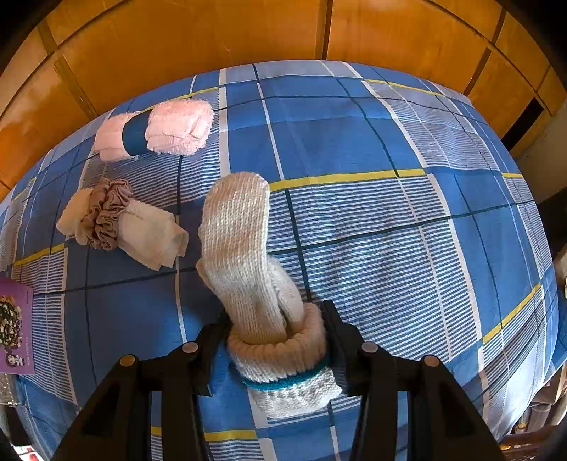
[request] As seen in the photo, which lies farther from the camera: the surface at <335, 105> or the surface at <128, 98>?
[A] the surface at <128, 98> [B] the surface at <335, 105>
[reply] [A]
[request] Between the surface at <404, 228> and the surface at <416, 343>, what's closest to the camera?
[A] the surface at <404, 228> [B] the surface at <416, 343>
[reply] [B]
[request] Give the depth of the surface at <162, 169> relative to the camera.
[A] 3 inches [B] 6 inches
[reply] [B]
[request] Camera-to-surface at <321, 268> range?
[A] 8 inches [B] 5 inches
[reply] [B]
